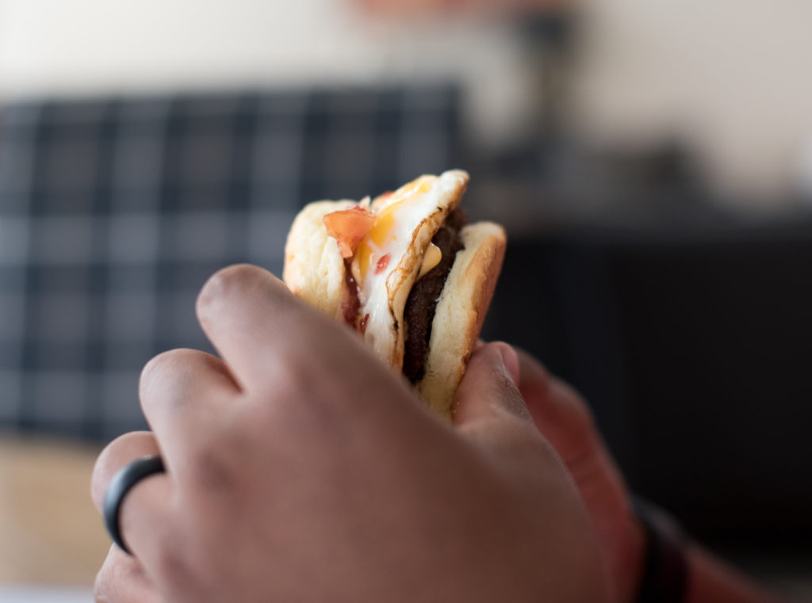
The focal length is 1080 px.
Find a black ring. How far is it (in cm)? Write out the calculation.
Pixel: (124, 488)
Endpoints: (107, 532), (144, 456)
Span in pixels = √((144 - 107)² + (532 - 456)²) = 85 px
True span ≈ 2.0 cm
Depth = focal length · true span / span in pixels = 1080 · 2.0 / 85 = 25.4 cm
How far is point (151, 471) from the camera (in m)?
0.26
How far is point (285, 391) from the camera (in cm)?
23.8
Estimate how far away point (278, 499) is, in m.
0.23
